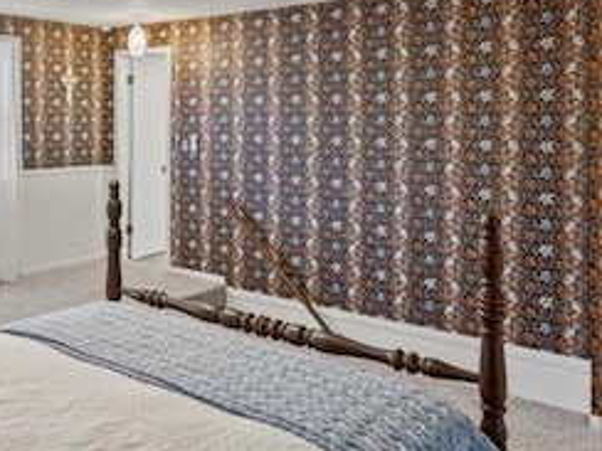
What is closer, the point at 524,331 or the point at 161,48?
the point at 524,331

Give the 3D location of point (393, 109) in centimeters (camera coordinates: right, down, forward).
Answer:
(59, -82, 502)

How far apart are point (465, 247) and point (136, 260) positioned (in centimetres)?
330

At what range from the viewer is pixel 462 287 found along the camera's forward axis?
4.93 meters

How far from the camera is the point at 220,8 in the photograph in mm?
5409

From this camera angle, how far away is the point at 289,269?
220 inches

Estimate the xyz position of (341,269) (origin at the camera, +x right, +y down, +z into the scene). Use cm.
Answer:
(24, 30, 535)

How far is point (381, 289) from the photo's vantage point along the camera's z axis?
17.1ft

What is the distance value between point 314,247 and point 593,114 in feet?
7.40

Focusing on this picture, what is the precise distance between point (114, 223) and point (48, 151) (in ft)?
11.8

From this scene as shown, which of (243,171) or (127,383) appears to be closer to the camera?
(127,383)

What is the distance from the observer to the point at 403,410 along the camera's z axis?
1.96 metres

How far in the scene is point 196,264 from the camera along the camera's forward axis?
606cm

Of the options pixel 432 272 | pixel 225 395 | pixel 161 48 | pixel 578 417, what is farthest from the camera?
pixel 161 48

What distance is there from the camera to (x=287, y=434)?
1.75m

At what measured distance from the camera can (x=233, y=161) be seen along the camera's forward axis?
19.0 ft

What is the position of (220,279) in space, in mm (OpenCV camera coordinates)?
(-649, 402, 5483)

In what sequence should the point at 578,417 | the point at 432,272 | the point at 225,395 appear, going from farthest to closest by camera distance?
the point at 432,272, the point at 578,417, the point at 225,395

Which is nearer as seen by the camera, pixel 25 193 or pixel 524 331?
pixel 524 331

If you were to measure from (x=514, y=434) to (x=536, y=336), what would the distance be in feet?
2.87

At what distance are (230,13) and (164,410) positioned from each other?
4.37 metres

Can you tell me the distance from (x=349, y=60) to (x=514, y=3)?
1.13 meters

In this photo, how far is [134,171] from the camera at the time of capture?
7.04 metres
